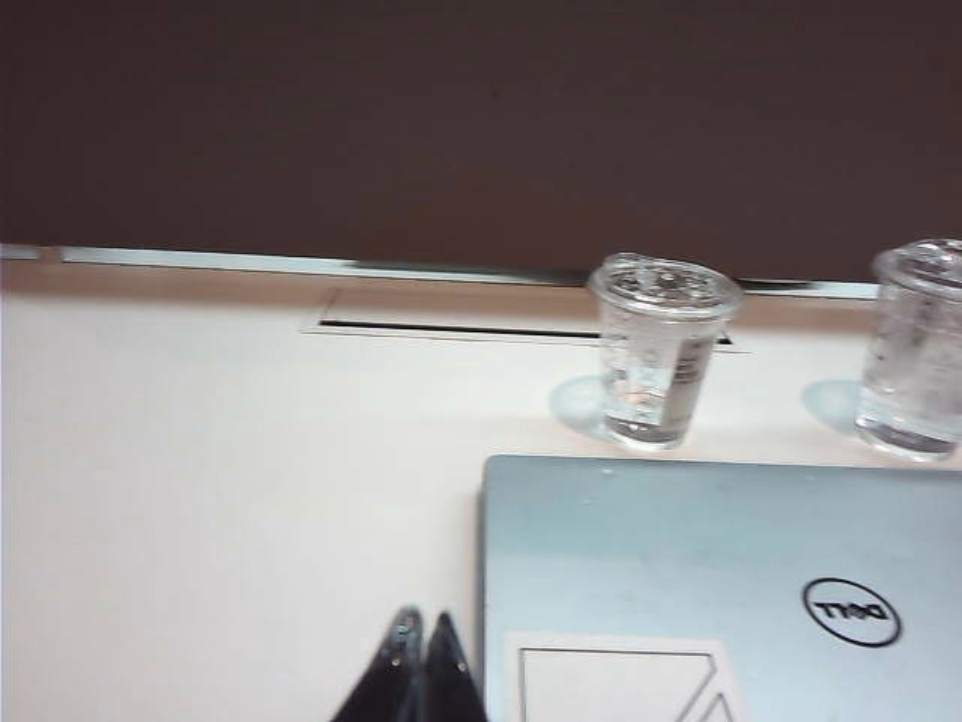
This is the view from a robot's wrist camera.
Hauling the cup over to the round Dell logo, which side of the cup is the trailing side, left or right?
left
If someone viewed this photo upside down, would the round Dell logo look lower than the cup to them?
no
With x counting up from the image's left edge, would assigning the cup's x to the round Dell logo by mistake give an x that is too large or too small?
too small
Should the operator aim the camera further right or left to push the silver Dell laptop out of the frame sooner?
left
